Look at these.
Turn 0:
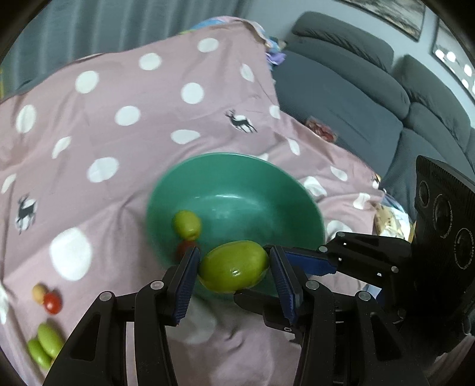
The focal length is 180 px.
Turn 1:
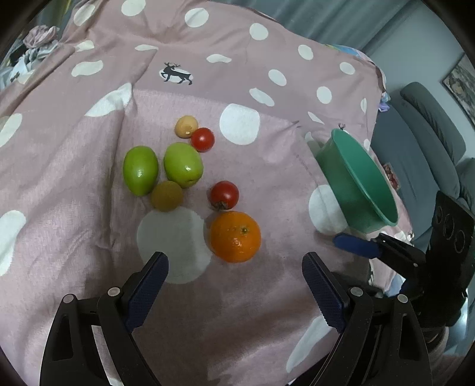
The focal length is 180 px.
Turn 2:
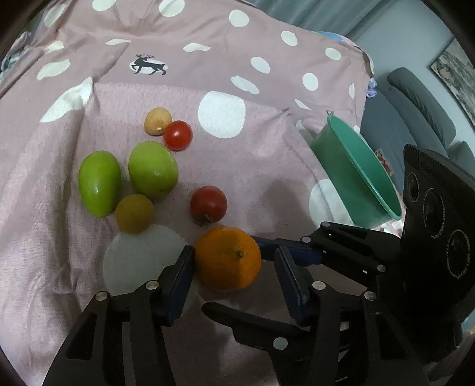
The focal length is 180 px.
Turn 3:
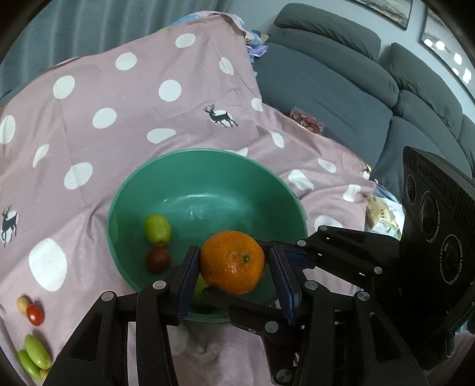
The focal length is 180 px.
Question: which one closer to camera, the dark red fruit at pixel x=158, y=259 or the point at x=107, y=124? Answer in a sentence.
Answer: The nearer one is the dark red fruit at pixel x=158, y=259.

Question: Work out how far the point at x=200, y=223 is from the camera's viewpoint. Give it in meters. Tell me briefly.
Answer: Maybe 0.252 meters.

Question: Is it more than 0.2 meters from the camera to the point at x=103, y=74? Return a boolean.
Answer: True

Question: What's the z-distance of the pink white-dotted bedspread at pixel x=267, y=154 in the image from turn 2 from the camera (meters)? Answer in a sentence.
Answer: It's about 0.223 meters away.

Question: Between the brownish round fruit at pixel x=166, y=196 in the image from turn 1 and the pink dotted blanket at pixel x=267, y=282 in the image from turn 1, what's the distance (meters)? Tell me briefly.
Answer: Close to 0.122 meters.

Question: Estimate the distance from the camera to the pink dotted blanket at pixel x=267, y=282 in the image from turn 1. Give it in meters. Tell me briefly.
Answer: Roughly 0.164 meters.

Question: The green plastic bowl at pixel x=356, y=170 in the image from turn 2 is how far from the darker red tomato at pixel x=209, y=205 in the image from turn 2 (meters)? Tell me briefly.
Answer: Around 0.173 meters.

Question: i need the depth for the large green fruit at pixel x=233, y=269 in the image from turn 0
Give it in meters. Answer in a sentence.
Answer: It's roughly 0.105 meters from the lens.

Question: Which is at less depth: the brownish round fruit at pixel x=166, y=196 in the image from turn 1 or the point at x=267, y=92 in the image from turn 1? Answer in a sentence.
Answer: The closer one is the brownish round fruit at pixel x=166, y=196 in the image from turn 1.

